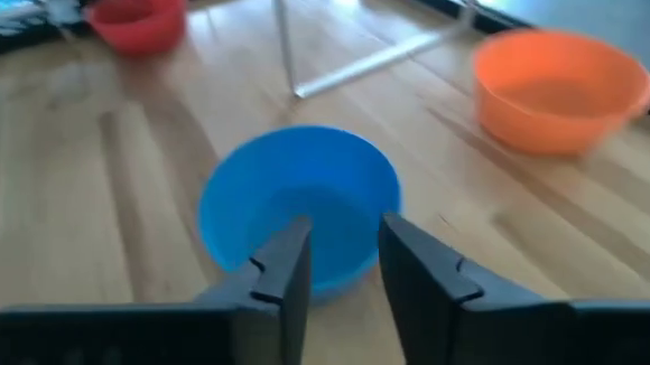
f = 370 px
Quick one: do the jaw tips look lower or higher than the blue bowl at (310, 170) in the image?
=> In the image, the jaw tips appear lower than the blue bowl at (310, 170).
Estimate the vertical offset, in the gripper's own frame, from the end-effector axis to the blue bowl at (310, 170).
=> Shift 1.7 inches down.
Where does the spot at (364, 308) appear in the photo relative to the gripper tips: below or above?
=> In the photo, the spot at (364, 308) is below the gripper tips.
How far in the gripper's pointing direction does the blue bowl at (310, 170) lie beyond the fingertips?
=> That'd be 6.3 inches.
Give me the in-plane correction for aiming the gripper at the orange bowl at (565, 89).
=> Roughly 7.9 inches right and 0.3 inches up.
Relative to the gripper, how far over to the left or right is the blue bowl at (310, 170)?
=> Probably 0.5 inches left.
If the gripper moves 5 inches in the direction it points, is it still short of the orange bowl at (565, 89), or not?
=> Yes.
